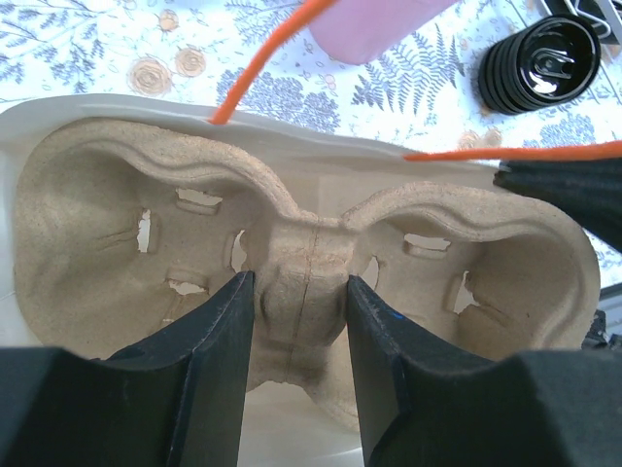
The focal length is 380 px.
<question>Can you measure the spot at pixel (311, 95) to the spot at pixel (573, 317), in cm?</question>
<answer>Approx. 32.7 centimeters</answer>
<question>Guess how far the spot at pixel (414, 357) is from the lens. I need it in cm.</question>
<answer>Approx. 7.2 centimeters</answer>
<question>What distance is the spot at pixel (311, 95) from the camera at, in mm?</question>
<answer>Approx. 398 millimeters</answer>
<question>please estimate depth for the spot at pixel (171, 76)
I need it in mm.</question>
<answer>Approx. 353 millimeters</answer>
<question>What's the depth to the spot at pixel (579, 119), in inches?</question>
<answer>Approx. 20.6 inches</answer>
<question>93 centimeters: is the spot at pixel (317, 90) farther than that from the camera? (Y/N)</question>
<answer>N</answer>
